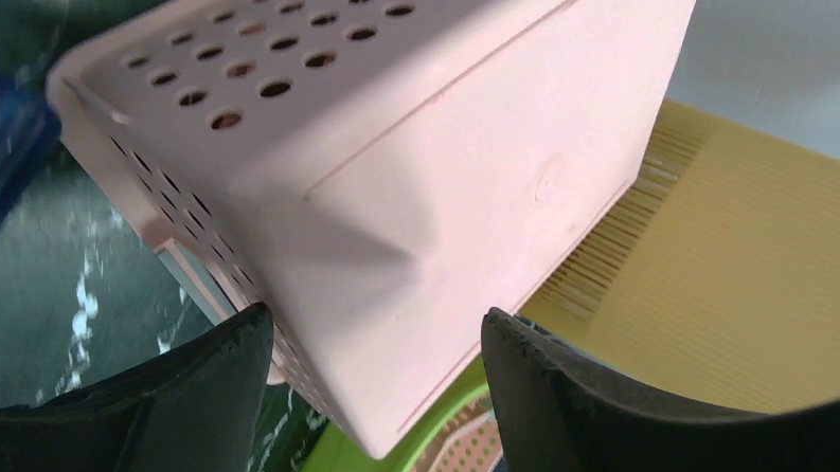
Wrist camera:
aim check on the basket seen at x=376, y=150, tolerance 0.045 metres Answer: No
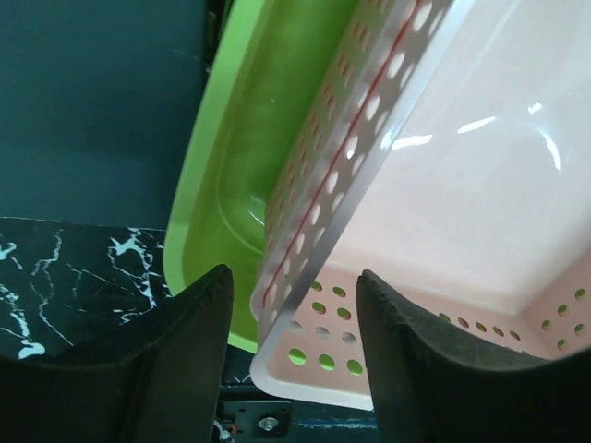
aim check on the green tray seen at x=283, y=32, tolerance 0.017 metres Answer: No
